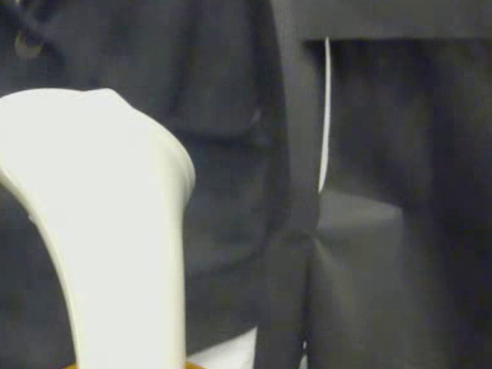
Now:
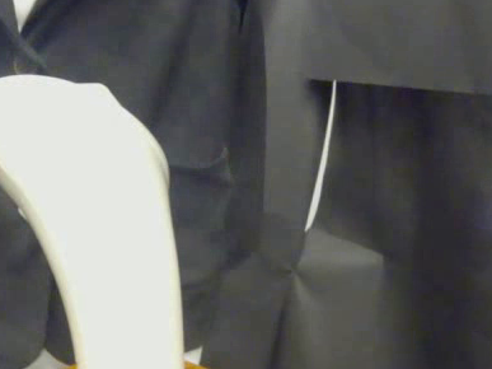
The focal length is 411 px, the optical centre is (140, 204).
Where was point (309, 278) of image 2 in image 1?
[329, 240]
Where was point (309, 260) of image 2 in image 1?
[327, 222]
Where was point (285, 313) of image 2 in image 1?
[310, 280]
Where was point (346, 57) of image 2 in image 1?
[338, 15]
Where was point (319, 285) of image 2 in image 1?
[341, 246]
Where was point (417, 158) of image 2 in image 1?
[424, 109]
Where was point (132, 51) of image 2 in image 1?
[143, 17]
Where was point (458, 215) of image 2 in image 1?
[474, 163]
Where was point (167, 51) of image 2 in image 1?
[181, 13]
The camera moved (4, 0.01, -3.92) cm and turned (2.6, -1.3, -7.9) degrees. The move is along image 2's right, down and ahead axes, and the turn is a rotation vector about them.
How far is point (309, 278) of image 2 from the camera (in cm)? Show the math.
Same point in image 1: (329, 240)
Lens distortion: too large to triangulate
Depth ≈ 94.0 cm
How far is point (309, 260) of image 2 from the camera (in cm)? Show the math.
Same point in image 1: (327, 222)
Lens distortion: too large to triangulate
Depth ≈ 93.5 cm
